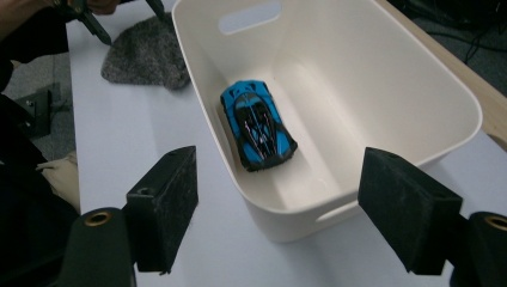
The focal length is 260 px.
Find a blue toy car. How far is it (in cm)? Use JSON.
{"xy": [257, 126], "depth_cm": 32.0}
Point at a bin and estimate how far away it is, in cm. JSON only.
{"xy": [419, 90], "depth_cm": 23.0}
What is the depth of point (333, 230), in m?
0.28
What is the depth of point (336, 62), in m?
0.34
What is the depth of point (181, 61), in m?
0.41
